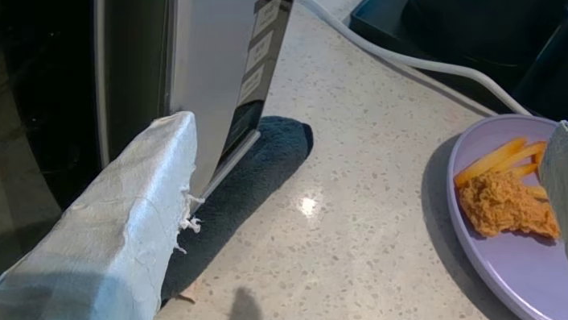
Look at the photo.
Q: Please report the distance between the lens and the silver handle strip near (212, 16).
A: ~12 centimeters
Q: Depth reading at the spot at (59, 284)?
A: ~8 centimeters
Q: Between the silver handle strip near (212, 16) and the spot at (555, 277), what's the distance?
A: ~31 centimeters
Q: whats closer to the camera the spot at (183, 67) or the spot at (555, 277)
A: the spot at (183, 67)
